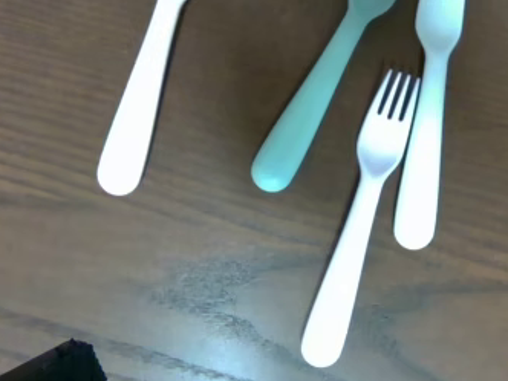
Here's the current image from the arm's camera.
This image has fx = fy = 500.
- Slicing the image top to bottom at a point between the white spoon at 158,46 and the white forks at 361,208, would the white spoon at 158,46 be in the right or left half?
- Left
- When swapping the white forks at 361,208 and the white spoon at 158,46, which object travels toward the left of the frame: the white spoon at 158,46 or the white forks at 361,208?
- The white forks
